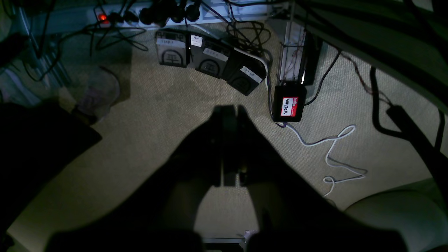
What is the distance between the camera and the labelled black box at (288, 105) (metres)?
I'd say 0.642 m.
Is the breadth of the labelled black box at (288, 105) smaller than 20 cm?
Yes
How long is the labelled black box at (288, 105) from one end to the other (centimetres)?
Estimated 14.5 cm.
